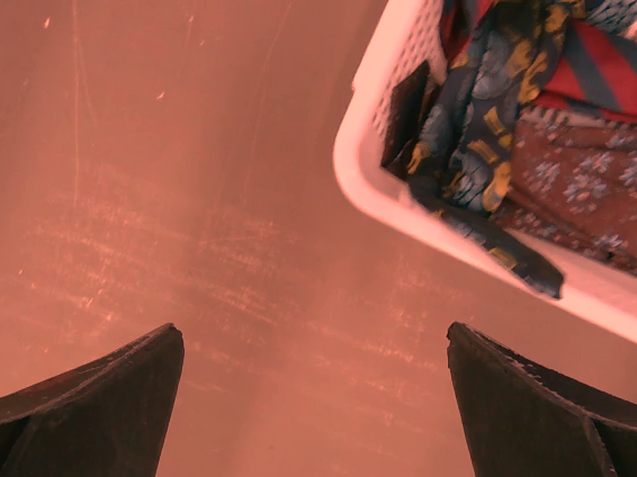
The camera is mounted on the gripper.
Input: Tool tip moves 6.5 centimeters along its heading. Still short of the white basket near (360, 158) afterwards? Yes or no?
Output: Yes
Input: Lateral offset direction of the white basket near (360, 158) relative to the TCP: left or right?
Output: Right
